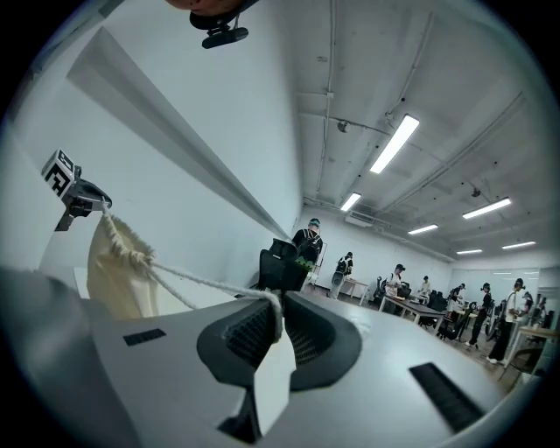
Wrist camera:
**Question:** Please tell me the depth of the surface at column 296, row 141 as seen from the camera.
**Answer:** 1.98 m.

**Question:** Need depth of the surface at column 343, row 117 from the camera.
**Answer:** 1.57 m.

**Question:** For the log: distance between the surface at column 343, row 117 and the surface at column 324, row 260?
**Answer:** 4.12 m.

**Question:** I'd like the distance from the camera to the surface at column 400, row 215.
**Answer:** 3.49 m.

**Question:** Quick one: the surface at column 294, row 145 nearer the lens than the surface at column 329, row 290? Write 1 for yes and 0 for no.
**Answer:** 1

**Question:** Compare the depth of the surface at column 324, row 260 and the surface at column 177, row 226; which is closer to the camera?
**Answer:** The surface at column 177, row 226.

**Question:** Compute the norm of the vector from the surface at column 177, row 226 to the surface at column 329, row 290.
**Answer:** 4.79 m.

